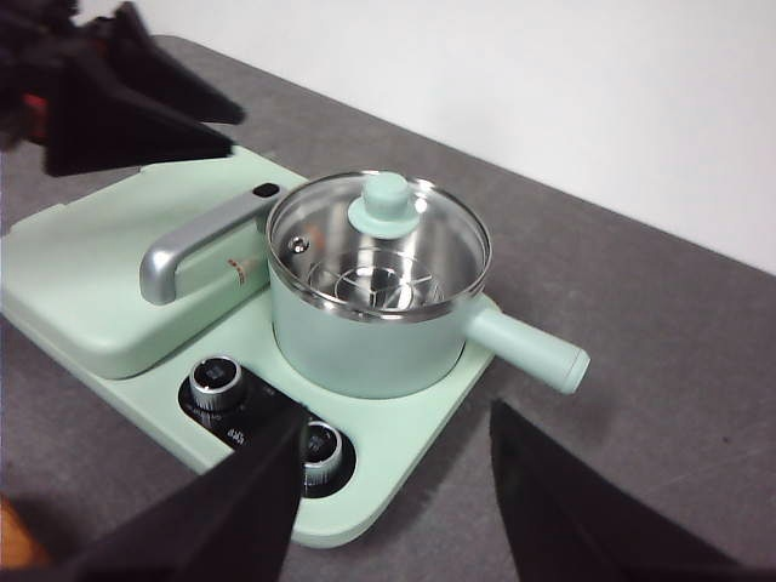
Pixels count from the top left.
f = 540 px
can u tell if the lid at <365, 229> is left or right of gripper Left.
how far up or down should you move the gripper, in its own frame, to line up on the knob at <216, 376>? Down 111 mm.
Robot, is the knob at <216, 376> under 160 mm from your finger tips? No.
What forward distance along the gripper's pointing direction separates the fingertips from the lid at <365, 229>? 241 mm.
